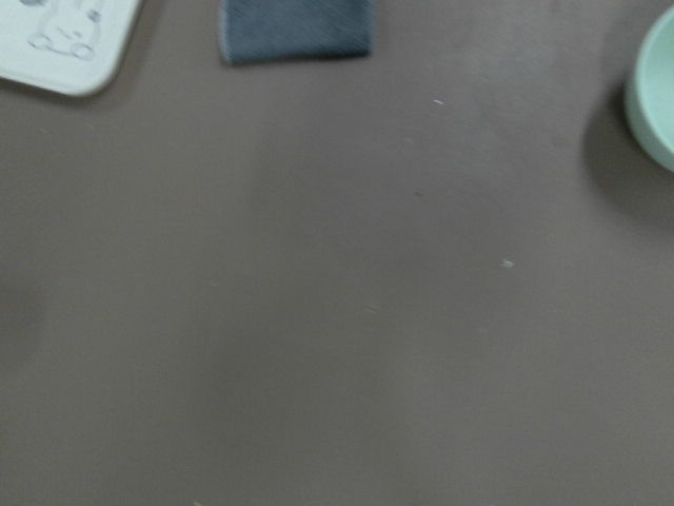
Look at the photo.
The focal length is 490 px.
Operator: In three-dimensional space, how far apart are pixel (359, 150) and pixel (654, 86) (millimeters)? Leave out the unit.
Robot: 216
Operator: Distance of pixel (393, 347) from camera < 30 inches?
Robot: yes
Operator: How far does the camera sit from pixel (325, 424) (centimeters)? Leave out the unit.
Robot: 36.1
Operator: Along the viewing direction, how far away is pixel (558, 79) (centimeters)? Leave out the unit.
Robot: 37.3
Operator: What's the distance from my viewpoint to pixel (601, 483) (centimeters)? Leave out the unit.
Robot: 34.1
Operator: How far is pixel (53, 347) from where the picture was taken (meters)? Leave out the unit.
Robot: 0.387
